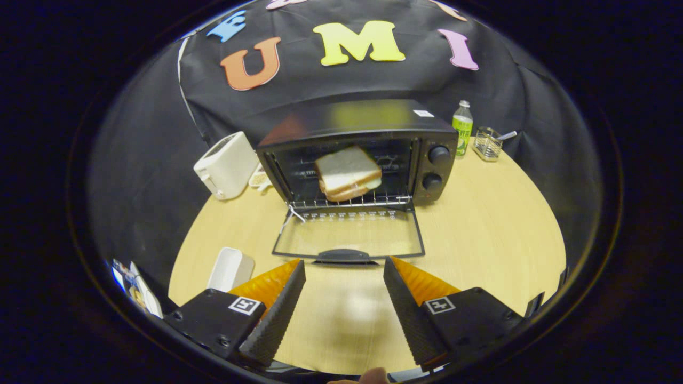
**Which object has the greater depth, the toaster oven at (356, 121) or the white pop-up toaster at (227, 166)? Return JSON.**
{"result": "white pop-up toaster"}

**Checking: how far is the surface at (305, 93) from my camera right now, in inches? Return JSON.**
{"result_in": 22.6}

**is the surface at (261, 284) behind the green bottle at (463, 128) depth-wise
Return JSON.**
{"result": false}

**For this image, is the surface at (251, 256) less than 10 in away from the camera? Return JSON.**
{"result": false}

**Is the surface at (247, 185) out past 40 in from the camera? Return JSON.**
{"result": false}

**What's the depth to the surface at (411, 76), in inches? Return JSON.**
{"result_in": 19.5}

